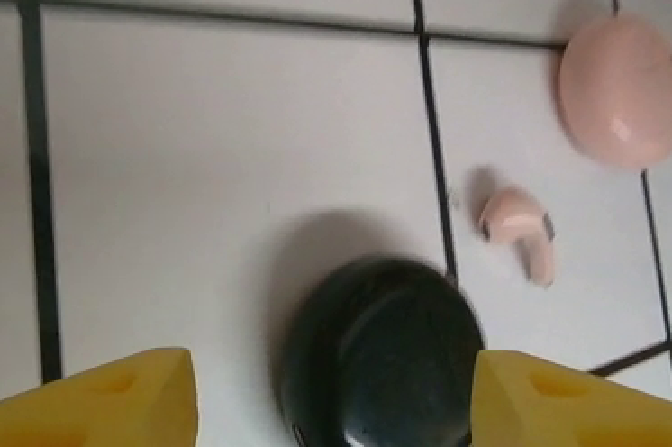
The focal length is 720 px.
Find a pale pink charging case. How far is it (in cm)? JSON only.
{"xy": [622, 92], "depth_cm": 21.1}
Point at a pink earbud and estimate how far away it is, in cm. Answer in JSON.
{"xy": [514, 217], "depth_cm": 18.5}
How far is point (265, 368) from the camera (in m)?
0.146
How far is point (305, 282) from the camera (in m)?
0.155
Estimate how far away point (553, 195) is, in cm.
21.3
